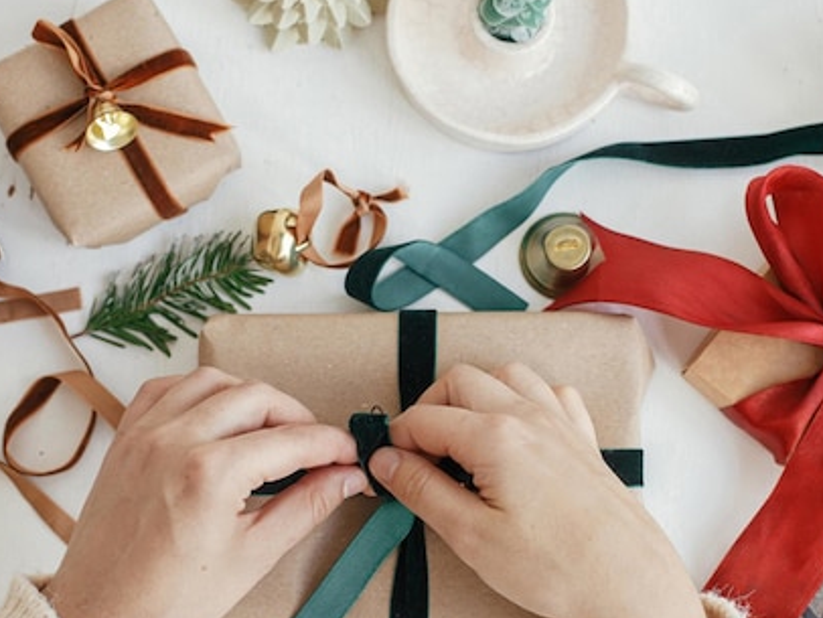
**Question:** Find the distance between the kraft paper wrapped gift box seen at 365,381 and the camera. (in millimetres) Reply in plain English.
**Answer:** From the viewpoint of this photo, the kraft paper wrapped gift box seen at 365,381 is 713 millimetres away.

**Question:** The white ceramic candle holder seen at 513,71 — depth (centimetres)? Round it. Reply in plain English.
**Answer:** Measured from the camera, the white ceramic candle holder seen at 513,71 is 76 centimetres away.

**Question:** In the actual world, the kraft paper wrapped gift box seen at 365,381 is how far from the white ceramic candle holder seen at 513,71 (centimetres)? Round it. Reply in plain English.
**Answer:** The white ceramic candle holder seen at 513,71 lies at a distance from the kraft paper wrapped gift box seen at 365,381 of about 17 centimetres.

